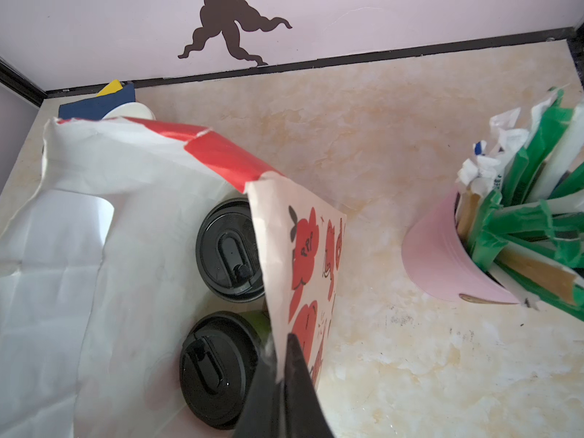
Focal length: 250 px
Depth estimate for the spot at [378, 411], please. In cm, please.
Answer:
I'd say 30.7 centimetres.
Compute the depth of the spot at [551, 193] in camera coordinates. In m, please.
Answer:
It's about 0.207 metres away.
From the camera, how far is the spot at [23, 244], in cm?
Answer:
11.2 centimetres from the camera.
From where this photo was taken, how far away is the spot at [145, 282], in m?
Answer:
0.191 metres from the camera.
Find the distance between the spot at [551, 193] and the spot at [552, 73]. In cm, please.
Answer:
~31.4 centimetres
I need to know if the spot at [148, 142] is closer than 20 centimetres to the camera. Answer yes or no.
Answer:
yes
